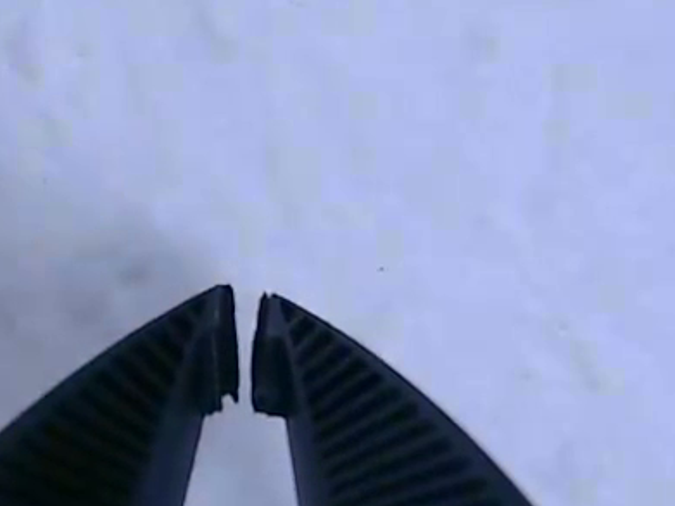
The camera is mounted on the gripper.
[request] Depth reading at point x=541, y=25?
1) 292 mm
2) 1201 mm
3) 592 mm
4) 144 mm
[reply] 4)
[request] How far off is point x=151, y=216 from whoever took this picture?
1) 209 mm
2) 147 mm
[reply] 2)
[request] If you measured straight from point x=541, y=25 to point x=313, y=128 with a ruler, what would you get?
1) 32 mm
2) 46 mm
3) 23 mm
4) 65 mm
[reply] 2)
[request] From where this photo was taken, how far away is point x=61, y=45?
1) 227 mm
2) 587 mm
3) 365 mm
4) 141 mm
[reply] 4)
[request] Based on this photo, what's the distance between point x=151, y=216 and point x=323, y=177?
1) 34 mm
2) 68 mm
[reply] 1)
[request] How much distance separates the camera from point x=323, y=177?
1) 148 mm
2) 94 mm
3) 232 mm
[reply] 1)
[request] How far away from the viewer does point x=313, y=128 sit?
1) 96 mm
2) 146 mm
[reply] 2)
